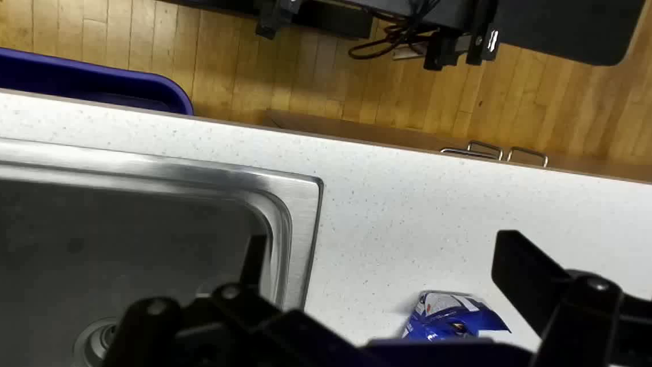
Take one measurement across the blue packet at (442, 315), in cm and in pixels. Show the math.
Physical size: about 10.2 cm
Endpoints: (410, 315), (497, 315)
Apparent size = 497 - 410 = 87 px
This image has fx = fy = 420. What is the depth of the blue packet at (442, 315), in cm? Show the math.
Depth = focal length * physical size / apparent size = 420 * 10.2 / 87 = 49.2 cm
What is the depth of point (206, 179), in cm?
43.3
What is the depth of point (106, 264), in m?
0.57
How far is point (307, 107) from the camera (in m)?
1.34
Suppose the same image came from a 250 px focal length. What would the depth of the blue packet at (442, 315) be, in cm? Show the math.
Depth = focal length * physical size / apparent size = 250 * 10.2 / 87 = 29.3 cm
